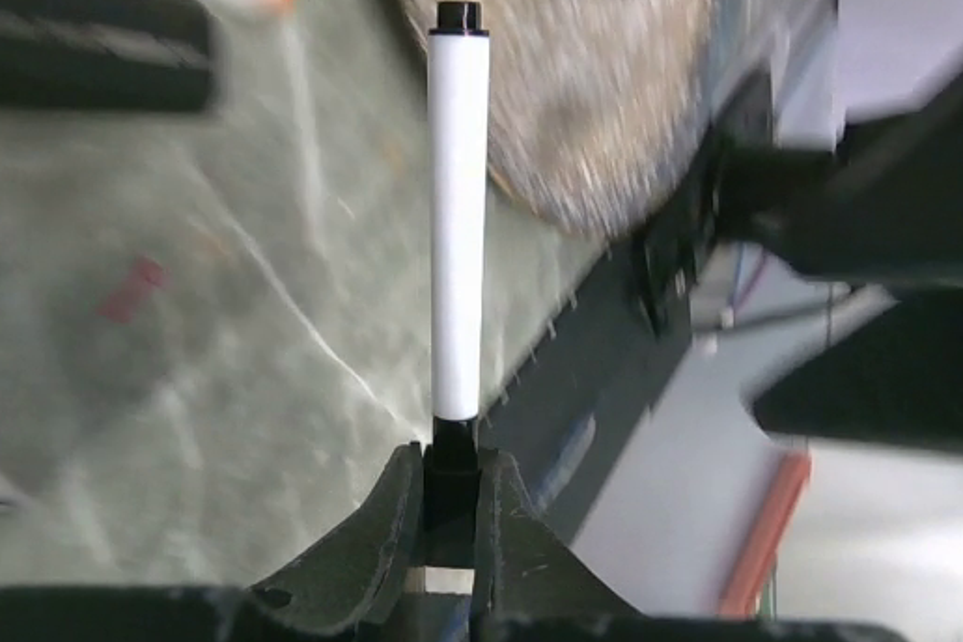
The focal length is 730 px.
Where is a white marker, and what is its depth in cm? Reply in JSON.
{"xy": [460, 43], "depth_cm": 10.7}
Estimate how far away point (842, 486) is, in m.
0.934
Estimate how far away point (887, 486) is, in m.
0.916
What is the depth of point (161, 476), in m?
0.181
